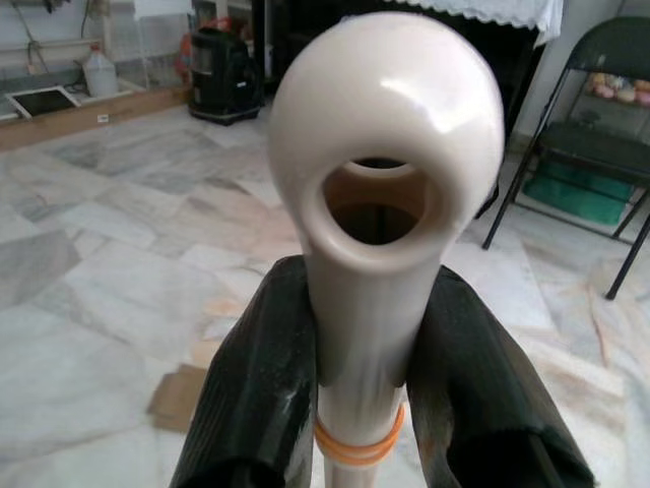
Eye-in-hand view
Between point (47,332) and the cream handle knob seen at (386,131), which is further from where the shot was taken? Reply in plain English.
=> It's point (47,332).
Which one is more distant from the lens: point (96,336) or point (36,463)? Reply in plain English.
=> Probably point (96,336).
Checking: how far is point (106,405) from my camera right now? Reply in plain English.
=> Depth: 88.1 cm.
